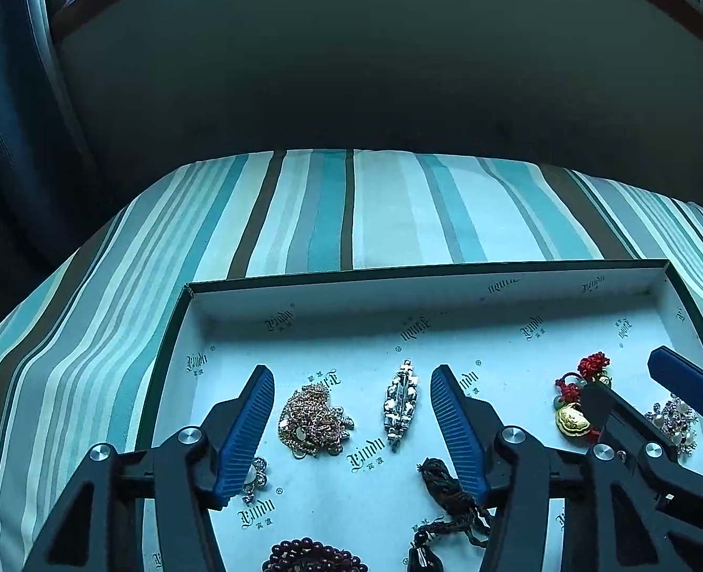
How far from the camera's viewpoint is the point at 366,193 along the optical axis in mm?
287

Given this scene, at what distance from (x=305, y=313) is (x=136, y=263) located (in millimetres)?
206

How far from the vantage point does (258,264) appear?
240mm

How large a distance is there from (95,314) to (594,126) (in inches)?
33.28

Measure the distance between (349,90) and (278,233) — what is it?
0.38 meters

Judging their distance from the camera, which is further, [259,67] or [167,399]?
[259,67]

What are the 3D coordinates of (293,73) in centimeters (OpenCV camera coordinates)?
(-10.0, -36.7, 46.6)

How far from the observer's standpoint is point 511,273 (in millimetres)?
163

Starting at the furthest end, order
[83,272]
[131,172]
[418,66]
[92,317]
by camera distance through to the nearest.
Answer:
[131,172]
[418,66]
[83,272]
[92,317]

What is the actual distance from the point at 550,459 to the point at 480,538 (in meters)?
0.08

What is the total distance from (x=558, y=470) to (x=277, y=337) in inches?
6.08

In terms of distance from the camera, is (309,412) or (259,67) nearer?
(309,412)

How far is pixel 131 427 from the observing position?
5.80 inches

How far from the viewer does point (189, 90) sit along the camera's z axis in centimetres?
47.6

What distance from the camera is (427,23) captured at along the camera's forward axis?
15.11 inches

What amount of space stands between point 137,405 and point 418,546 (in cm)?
17.3

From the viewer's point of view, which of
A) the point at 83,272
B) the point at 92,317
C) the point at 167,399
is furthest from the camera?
the point at 83,272

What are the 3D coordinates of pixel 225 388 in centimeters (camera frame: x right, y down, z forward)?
(-6.9, 5.6, 16.2)

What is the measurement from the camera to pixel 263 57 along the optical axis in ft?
1.44

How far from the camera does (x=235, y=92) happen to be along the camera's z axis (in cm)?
49.0

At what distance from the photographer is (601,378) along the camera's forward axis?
5.40 inches

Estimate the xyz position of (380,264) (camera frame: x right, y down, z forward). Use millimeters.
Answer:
(19, -15, 214)

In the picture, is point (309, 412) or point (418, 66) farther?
point (418, 66)
